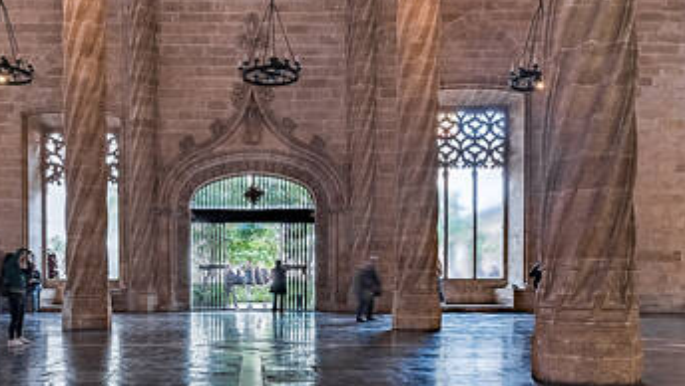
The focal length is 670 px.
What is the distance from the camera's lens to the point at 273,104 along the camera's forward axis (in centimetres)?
1713

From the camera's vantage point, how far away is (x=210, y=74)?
55.9 ft

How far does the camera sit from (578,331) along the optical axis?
6.14m

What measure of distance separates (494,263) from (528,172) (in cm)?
257

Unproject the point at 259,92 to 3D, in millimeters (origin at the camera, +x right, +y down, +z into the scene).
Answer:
(-2145, -2491, 17153)

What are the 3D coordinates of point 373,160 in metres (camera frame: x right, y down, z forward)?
(0.65, -0.72, 15.91)

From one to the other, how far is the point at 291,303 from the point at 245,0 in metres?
7.83

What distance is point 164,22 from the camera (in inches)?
669

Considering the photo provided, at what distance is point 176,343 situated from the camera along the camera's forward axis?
29.4ft

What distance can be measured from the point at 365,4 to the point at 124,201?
24.4 ft

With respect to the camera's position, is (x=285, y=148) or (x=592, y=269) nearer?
(x=592, y=269)

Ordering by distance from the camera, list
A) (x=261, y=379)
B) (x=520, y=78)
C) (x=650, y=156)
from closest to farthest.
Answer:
(x=261, y=379)
(x=520, y=78)
(x=650, y=156)

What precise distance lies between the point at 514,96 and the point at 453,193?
9.73 feet

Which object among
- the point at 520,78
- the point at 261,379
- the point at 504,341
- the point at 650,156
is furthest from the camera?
the point at 650,156

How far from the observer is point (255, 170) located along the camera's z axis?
55.6 feet

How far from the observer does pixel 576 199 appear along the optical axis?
632 centimetres

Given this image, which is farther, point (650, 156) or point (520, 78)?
point (650, 156)

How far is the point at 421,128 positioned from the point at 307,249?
7.10 metres

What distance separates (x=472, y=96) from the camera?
18.5 meters

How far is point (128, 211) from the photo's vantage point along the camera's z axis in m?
15.7

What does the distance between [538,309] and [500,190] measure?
12.7 metres

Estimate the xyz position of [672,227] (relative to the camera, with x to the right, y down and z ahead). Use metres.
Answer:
(8.25, 0.96, 18.07)
